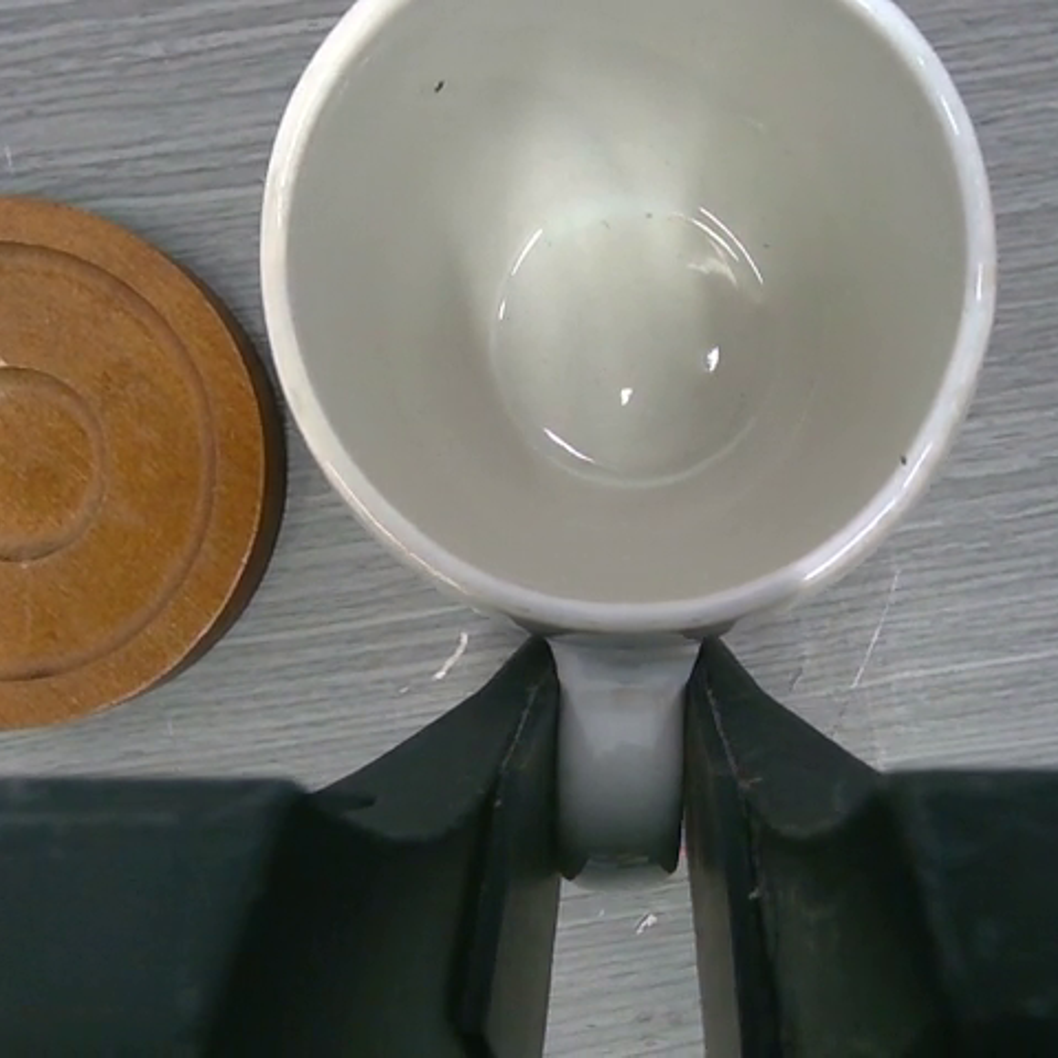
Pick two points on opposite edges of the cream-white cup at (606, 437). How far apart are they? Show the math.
Real size ≈ 7.3 cm
Edge pixels: (307, 437), (951, 437)
Size in the image = 951 - 307 = 644 px
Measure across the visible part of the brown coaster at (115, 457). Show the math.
Real size ≈ 9.7 cm
Edge pixels: (113, 225), (113, 704)
Size in the image = 704 - 225 = 479 px
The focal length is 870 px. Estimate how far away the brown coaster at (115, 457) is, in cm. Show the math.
Distance = focal length × real size / size in the image = 870 × 9.7 / 479 = 17.6 cm
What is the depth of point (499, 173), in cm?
13.5
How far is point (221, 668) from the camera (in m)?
0.187
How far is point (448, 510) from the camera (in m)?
0.113
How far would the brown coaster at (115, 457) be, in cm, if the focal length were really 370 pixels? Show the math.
Distance = focal length × real size / size in the image = 370 × 9.7 / 479 = 7.5 cm
